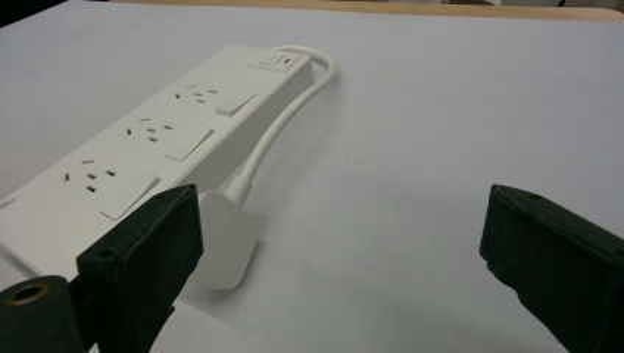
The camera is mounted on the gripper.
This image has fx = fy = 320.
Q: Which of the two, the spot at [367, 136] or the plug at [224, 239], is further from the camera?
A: The spot at [367, 136] is further away.
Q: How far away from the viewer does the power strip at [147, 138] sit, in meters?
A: About 0.195 m.
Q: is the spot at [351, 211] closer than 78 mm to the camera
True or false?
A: False
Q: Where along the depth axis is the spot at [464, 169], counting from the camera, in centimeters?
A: Somewhere near 18.0 cm.
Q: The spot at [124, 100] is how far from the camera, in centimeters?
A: 28.3 cm.
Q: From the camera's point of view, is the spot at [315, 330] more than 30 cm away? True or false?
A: False
